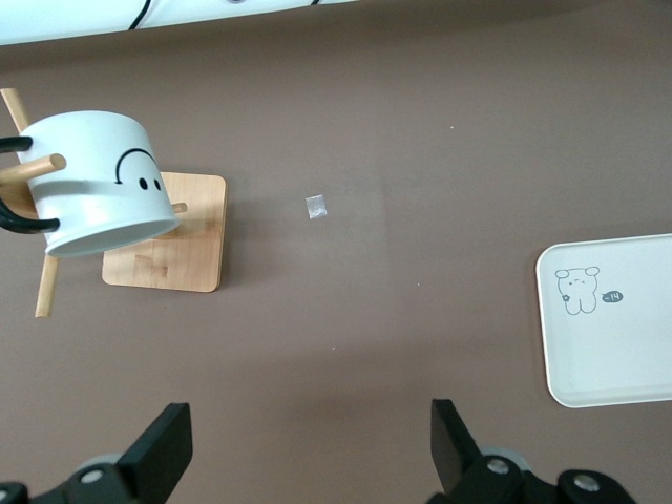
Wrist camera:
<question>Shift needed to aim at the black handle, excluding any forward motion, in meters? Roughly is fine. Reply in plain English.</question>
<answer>Just 0.19 m left and 0.08 m up.</answer>
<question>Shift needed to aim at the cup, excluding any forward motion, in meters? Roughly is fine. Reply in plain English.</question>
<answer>Just 0.15 m left and 0.09 m up.</answer>
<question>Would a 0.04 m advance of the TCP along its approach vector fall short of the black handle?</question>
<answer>Yes</answer>
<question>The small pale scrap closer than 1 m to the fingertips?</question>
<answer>Yes</answer>
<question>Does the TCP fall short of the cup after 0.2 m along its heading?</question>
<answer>No</answer>
